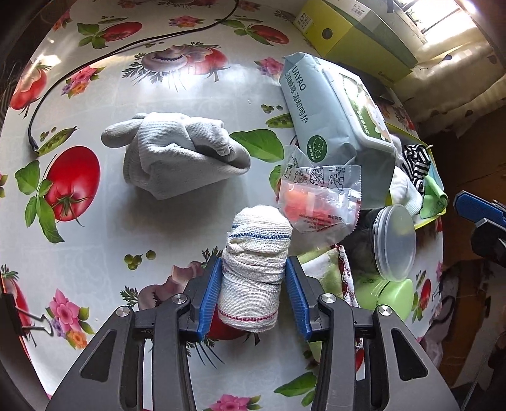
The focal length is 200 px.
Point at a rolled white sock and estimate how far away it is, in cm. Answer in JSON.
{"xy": [256, 269], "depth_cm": 10.5}
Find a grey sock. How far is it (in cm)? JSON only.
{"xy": [177, 158], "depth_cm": 10.2}
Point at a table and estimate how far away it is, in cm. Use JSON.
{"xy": [95, 253], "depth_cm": 11.2}
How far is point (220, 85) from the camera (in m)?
0.170
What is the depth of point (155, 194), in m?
0.125
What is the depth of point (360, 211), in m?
0.167
